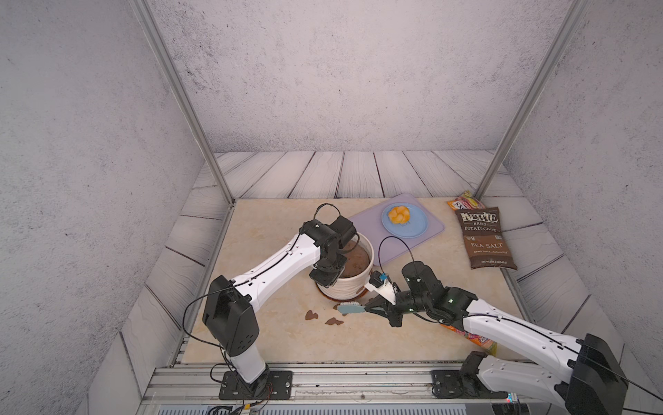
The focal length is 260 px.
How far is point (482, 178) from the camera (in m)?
1.17
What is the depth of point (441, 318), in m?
0.57
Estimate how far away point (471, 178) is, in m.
1.19
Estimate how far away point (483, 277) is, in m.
0.98
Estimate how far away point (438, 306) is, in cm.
58.1
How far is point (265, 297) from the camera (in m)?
0.48
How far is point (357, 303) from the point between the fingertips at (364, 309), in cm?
3.3
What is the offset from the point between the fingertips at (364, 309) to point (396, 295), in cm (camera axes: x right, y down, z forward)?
7.6, -5.6, -6.2
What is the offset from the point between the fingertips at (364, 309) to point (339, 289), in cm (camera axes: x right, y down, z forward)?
-7.0, -2.6, 10.3
